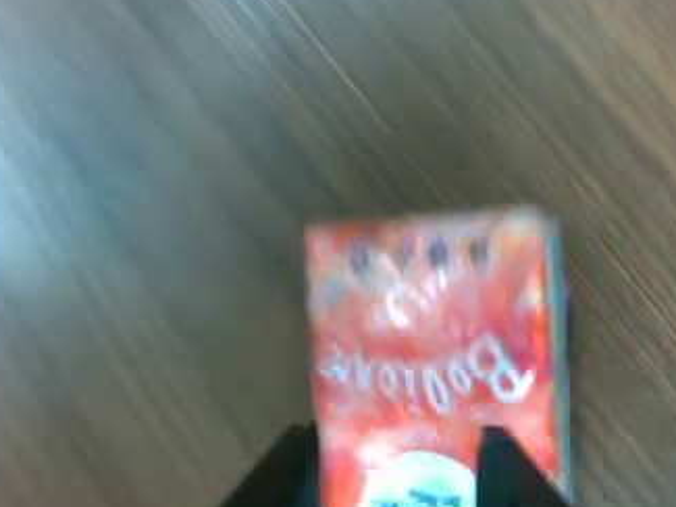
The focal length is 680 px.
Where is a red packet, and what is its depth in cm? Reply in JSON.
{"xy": [437, 287], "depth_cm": 12.9}
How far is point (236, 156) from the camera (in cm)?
17.3
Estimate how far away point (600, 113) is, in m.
0.160
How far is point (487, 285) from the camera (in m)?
0.127
